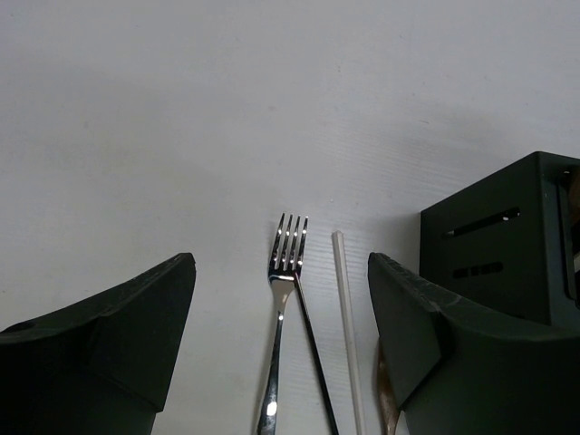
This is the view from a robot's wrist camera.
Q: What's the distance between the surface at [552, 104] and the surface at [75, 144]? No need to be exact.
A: About 47 cm.
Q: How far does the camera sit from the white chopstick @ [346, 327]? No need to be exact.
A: About 28 cm.
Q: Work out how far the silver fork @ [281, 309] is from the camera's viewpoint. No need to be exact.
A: About 28 cm.
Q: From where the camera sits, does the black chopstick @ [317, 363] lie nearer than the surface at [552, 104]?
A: Yes.
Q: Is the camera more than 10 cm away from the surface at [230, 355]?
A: Yes.
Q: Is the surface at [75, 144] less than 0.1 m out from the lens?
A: No.
